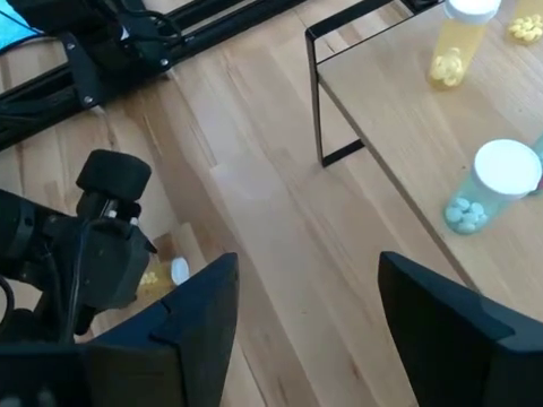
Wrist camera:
Pixel (542, 215): less than 10 centimeters from camera? Return a boolean.

false

How much distance separates the camera from pixel (406, 380)? (in cm) Leave out the unit.

30.6

Camera-to-pixel (181, 184) range? (in cm) Leave out the unit.

41.7

How much distance separates the camera from pixel (458, 20)? (in cm) Leave out the unit.

19.2

